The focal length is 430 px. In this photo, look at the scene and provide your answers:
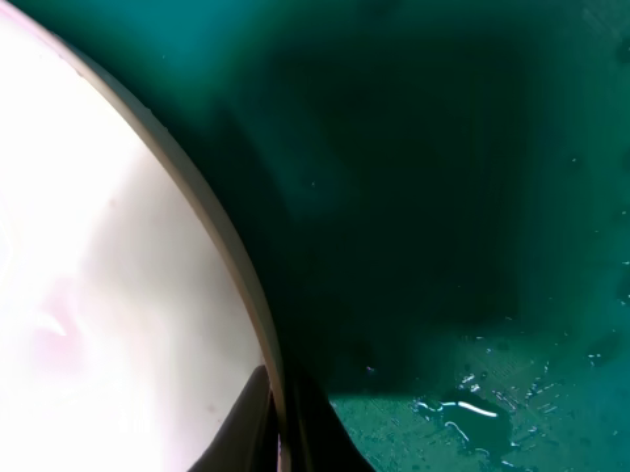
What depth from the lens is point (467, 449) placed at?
94mm

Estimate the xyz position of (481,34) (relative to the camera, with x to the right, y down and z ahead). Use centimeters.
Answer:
(2.6, -3.1, 6.8)

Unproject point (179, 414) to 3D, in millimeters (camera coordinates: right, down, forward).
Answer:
(-35, 45, 105)

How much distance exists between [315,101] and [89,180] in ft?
0.172

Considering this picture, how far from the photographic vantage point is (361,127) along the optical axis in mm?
77

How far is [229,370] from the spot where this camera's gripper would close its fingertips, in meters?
0.013

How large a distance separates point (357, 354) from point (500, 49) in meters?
0.063

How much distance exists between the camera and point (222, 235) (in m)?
0.085

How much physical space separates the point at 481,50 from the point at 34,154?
0.304 feet

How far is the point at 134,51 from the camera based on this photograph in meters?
0.081

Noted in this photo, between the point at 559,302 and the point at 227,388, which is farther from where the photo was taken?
the point at 227,388

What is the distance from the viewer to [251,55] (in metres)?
0.077

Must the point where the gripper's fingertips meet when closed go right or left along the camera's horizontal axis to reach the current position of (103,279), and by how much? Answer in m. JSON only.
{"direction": "left", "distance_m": 0.043}

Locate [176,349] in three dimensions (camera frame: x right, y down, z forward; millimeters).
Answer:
(-33, 27, 99)

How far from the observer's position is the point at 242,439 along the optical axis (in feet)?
0.202

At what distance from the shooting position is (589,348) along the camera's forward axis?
8.1cm

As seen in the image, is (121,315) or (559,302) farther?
(121,315)

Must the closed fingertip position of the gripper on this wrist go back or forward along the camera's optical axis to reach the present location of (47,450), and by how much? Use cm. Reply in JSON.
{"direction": "forward", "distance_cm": 2.4}

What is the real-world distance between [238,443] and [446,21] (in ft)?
0.235

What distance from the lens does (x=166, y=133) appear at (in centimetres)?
8.4

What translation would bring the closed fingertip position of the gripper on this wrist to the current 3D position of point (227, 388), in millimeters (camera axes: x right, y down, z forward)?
(-13, 2, 5)

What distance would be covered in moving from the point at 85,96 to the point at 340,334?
7.3 centimetres

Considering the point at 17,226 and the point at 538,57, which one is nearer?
the point at 538,57

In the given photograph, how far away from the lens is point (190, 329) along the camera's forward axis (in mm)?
97

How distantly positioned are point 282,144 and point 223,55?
2.0cm
